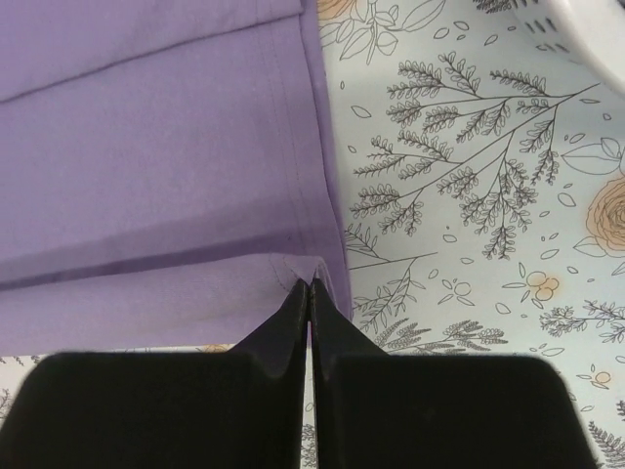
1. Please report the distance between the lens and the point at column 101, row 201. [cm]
The camera is 21cm from the point at column 101, row 201.
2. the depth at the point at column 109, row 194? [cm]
Estimated at 21cm.
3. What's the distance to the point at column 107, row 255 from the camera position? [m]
0.22m or so.
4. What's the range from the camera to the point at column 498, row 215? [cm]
I'd estimate 19cm.
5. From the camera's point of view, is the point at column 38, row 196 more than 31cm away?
no
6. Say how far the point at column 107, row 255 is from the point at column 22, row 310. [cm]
It comes to 6cm.
